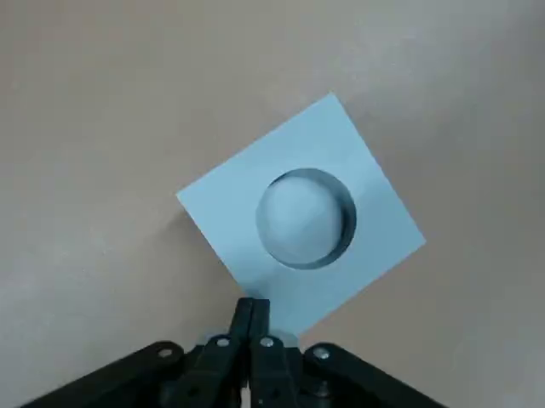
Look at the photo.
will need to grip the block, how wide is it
roughly 3.5 inches

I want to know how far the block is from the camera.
roughly 6.8 inches

